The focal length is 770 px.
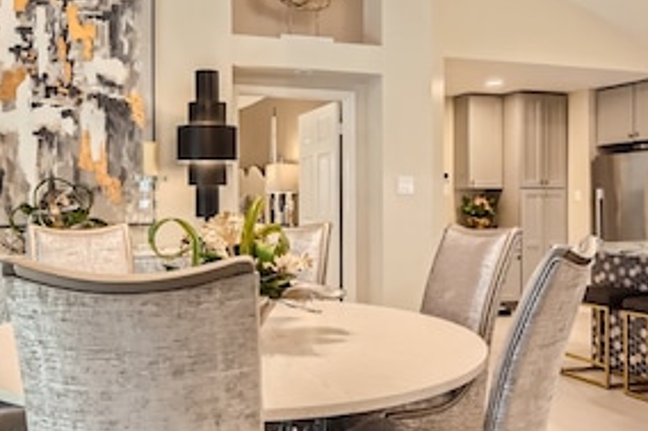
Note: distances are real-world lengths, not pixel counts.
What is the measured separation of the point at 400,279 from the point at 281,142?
1610 millimetres

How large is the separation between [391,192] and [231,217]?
312 cm

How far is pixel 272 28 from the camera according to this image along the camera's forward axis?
5.18 meters

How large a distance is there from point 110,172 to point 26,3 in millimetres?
1091

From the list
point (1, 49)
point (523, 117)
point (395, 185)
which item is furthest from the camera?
point (523, 117)

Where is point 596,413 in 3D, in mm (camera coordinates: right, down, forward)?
(1375, 1002, 4056)

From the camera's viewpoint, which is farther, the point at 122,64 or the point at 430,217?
the point at 430,217

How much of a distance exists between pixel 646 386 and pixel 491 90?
3.61 meters

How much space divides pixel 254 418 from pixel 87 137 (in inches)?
135

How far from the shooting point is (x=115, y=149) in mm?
4518

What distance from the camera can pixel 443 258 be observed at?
3.01 metres

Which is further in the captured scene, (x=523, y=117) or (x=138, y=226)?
(x=523, y=117)

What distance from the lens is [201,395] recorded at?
1.33 meters

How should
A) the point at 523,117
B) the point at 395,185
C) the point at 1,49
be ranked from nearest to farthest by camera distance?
the point at 1,49 < the point at 395,185 < the point at 523,117

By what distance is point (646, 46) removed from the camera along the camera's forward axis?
6.59 meters

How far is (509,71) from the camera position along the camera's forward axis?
6.49 meters

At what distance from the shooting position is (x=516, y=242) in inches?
114

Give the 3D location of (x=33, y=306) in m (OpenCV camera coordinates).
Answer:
(-0.50, 0.16, 1.30)

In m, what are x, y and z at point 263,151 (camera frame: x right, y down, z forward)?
(-0.49, -0.52, 6.14)

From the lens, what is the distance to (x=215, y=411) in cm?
134

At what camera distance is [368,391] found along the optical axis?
5.37 feet

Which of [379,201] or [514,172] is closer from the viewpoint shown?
[379,201]

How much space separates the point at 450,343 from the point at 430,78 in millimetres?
3512
